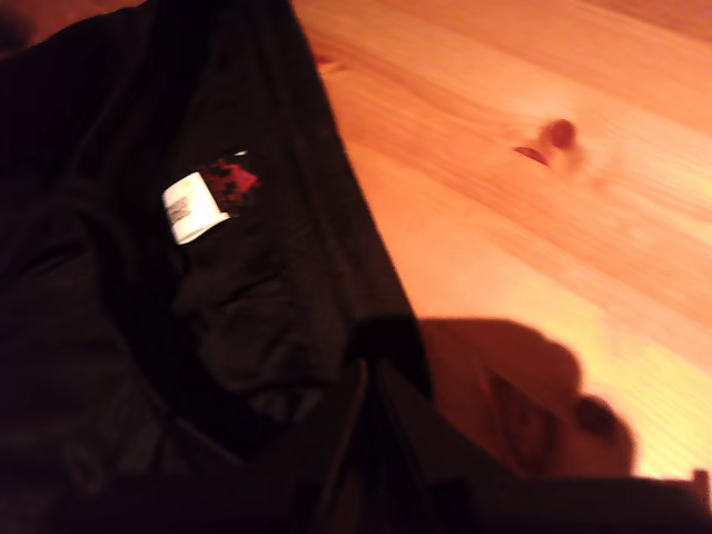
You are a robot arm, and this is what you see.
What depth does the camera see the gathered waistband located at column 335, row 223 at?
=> About 25.9 cm.
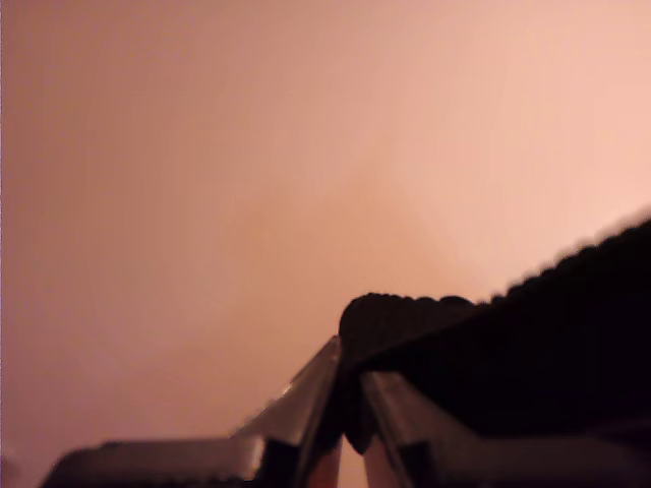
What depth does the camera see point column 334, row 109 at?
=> About 46.2 cm.
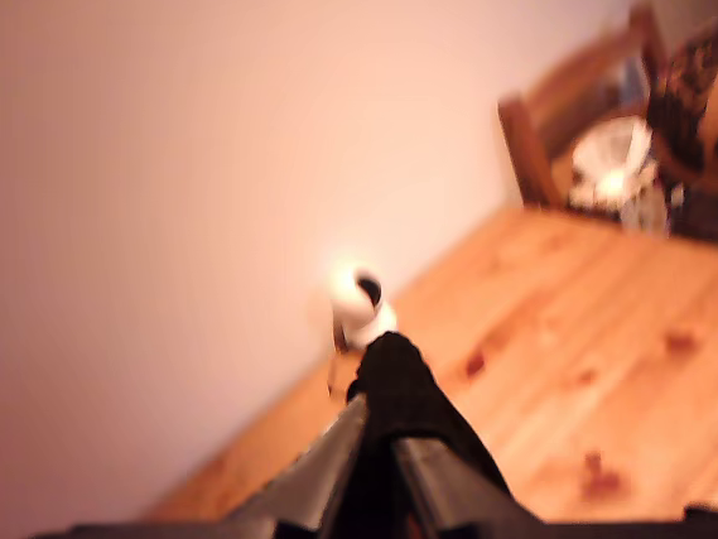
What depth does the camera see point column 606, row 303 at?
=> About 76.5 cm.
